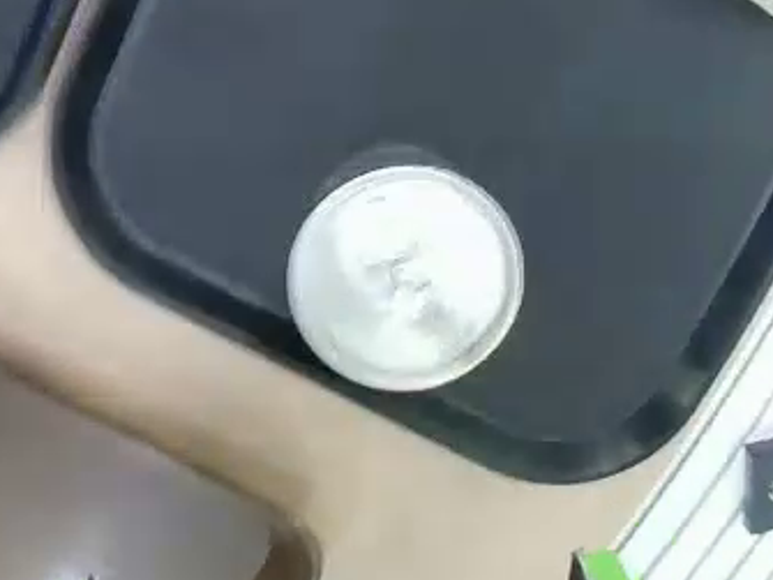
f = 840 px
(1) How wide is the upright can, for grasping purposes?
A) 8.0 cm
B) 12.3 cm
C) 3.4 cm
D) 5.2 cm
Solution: D
